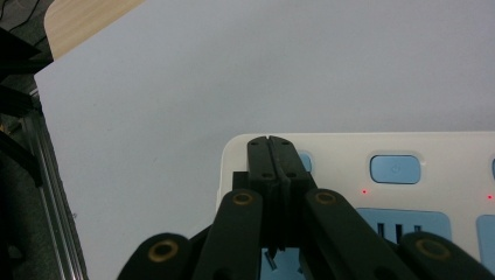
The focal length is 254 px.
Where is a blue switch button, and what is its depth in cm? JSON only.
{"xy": [396, 169], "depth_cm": 10.1}
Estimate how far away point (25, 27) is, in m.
1.36
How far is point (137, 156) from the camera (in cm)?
16.7
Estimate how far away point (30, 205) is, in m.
1.04
